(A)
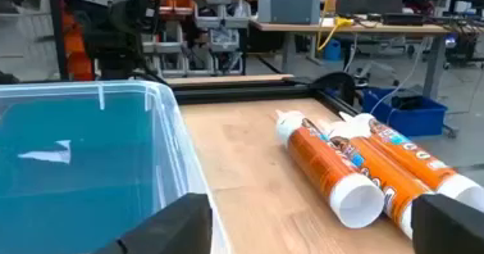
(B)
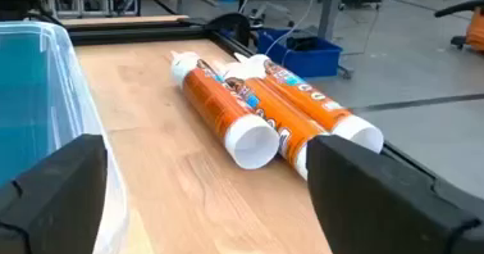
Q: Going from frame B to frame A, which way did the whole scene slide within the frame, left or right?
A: Right.
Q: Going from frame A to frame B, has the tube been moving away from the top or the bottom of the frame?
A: The bottom.
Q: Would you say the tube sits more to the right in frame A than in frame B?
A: Yes.
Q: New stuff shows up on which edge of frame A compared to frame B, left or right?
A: Left.
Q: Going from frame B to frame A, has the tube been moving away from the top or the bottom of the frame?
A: The top.
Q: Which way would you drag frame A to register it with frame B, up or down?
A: Up.
